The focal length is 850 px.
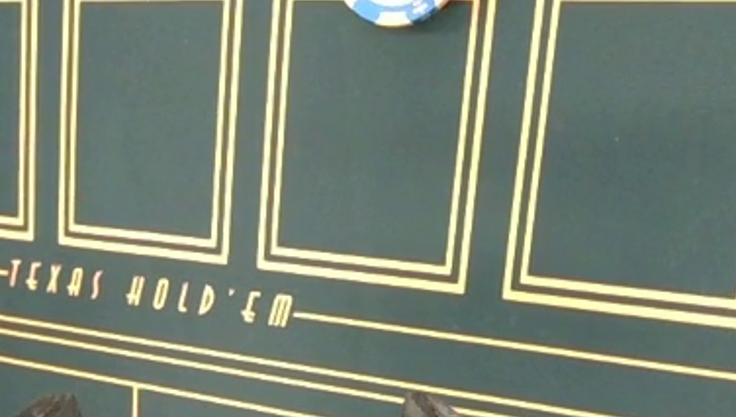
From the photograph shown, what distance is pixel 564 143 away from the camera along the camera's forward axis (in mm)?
295

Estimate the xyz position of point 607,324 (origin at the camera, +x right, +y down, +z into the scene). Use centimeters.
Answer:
(7.9, 3.9, 29.5)

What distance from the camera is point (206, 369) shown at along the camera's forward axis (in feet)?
1.092

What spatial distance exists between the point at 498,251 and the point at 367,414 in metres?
0.077

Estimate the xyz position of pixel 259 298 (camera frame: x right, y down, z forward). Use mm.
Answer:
(-42, 35, 326)

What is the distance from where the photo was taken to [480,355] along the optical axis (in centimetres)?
30.6

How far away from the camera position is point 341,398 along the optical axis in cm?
31.9

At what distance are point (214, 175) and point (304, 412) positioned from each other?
0.322ft

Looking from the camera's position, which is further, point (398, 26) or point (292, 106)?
point (292, 106)

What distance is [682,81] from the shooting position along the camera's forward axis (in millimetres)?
286

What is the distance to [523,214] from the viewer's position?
0.299 m

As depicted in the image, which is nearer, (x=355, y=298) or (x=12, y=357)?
(x=355, y=298)

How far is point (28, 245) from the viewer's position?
352mm

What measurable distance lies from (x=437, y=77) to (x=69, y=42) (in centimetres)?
15.0

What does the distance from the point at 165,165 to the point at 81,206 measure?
43mm

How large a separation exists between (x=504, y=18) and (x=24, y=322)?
23.0 cm

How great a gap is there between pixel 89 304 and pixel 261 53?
0.126 meters

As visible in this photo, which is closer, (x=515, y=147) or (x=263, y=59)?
(x=515, y=147)

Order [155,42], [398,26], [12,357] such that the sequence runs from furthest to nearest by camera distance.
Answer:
[12,357], [155,42], [398,26]

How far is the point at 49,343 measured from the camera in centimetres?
35.2

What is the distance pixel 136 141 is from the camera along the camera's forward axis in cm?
33.5

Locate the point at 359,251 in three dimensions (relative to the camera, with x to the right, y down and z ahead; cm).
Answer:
(-0.4, 1.6, 31.4)

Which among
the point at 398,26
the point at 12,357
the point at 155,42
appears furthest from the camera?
the point at 12,357
